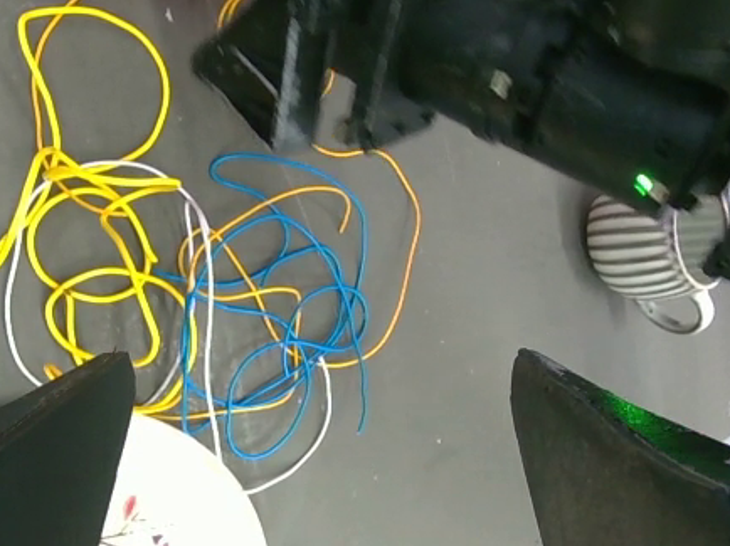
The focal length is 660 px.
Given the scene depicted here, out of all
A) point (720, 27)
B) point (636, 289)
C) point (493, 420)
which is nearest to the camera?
point (720, 27)

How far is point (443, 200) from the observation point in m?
0.44

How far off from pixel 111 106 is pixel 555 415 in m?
0.26

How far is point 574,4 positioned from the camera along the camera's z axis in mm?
192

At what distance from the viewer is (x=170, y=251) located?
0.32 metres

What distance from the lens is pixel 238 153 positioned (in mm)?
341

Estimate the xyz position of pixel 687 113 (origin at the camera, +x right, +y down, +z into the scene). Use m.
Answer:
(0.088, -0.044, 0.186)

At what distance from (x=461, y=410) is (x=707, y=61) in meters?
0.31

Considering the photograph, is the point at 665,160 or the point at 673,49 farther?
the point at 665,160

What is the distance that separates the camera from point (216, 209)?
332 millimetres

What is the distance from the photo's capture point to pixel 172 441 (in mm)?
297

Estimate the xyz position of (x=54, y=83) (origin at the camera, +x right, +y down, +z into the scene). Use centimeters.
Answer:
(-13.9, -8.5, 28.5)

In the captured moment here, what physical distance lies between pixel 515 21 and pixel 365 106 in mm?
62

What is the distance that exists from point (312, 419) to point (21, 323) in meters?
0.16

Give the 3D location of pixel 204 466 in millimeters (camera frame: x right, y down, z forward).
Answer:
(-77, 92, 306)

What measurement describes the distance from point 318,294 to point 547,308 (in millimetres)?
210

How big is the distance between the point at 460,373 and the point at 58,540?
0.35m

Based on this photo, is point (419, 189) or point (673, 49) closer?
point (673, 49)

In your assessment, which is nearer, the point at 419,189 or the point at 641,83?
the point at 641,83

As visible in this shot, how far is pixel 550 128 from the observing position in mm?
209

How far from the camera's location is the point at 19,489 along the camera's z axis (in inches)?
3.60

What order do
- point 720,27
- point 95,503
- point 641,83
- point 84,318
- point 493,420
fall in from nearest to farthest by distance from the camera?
point 95,503
point 720,27
point 641,83
point 84,318
point 493,420

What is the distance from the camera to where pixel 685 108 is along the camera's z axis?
0.611 feet
